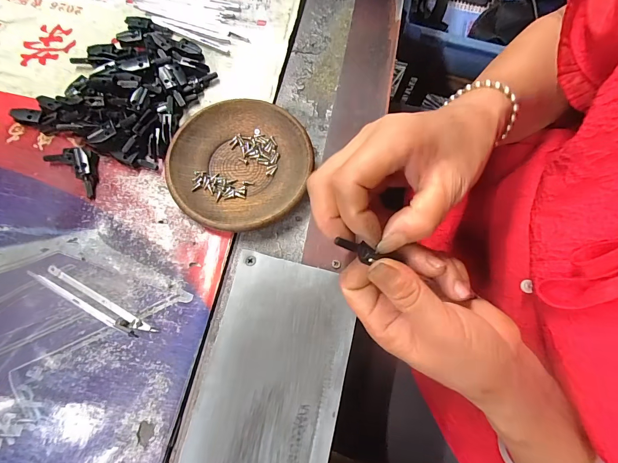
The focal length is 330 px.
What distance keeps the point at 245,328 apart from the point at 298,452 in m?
0.09

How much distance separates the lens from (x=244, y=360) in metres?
0.23

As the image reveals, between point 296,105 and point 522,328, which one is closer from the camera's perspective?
point 522,328

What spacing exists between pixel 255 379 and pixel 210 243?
0.11 metres

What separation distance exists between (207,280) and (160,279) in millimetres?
35

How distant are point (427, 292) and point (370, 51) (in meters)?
0.25

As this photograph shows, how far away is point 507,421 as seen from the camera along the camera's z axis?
0.20 meters

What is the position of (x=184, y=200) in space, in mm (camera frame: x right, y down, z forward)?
(-97, -24, 259)

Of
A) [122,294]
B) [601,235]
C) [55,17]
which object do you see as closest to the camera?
[601,235]

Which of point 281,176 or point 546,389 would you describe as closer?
point 546,389

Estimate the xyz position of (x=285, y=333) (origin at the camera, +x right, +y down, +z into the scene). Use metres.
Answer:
(-0.017, 0.073, 0.240)

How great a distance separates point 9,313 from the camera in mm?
243

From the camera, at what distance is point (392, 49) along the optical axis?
0.32 m

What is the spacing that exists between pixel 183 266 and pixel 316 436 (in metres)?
0.15

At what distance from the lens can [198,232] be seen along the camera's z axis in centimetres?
26.8

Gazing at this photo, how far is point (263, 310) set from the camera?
0.805ft

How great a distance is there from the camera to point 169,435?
22.3 cm

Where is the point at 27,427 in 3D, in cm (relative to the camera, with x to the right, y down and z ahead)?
(-18.8, 13.1, 22.3)

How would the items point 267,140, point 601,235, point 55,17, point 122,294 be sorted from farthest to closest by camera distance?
point 55,17 > point 267,140 > point 122,294 > point 601,235

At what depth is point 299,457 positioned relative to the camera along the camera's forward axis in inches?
8.51

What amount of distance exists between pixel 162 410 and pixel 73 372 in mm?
69

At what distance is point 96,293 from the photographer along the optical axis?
0.25 metres

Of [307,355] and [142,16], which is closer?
[307,355]
